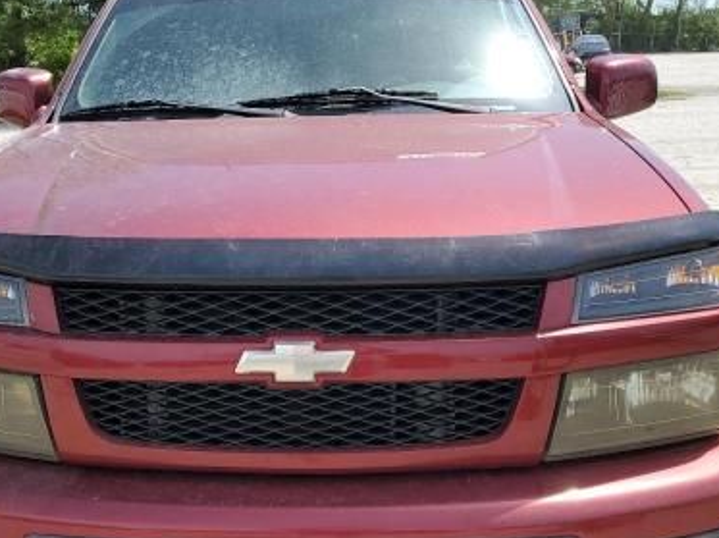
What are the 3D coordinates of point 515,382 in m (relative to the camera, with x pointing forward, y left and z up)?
(1.98, -0.32, -0.24)

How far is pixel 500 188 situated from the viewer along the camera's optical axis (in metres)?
2.17

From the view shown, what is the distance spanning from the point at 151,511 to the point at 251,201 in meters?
0.69

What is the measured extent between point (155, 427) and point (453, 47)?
188 centimetres

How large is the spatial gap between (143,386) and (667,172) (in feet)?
4.47

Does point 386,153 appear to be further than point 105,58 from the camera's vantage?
No

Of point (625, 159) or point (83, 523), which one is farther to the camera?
point (625, 159)

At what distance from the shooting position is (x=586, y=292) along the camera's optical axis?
1.99 meters

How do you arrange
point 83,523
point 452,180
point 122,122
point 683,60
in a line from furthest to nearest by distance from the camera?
point 683,60
point 122,122
point 452,180
point 83,523

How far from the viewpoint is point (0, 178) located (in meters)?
2.40

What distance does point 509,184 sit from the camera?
7.22 feet

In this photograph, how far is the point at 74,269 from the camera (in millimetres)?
1915

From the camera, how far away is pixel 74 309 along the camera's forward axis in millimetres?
1961

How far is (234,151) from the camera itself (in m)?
2.44

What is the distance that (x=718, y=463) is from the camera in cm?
206

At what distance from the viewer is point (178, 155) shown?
245 centimetres

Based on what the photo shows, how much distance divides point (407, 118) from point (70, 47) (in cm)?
2333

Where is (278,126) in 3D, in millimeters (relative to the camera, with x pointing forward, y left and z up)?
(2743, 235, 408)

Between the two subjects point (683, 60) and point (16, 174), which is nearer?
point (16, 174)

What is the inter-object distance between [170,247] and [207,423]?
1.24ft

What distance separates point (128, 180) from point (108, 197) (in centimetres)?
12

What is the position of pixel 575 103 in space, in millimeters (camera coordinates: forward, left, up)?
(3075, -672, 516)

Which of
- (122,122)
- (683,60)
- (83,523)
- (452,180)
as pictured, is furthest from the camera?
(683,60)
